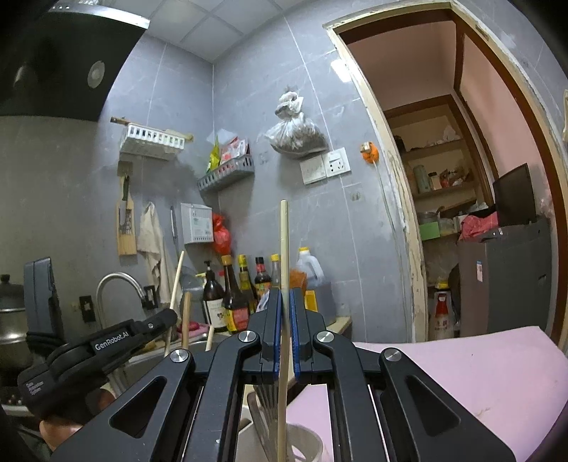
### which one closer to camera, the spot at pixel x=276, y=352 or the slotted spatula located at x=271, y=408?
The spot at pixel x=276, y=352 is nearer the lens.

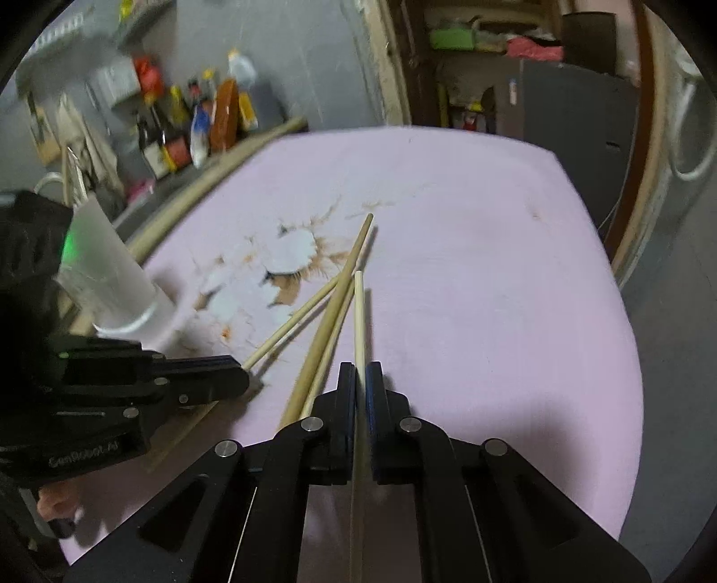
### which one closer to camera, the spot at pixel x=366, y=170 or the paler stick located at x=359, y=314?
The paler stick located at x=359, y=314 is nearer the lens.

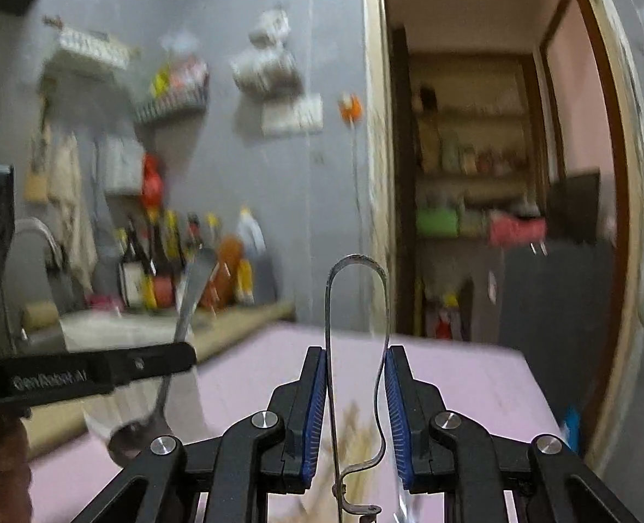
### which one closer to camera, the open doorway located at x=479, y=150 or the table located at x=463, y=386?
The table is nearer the lens.

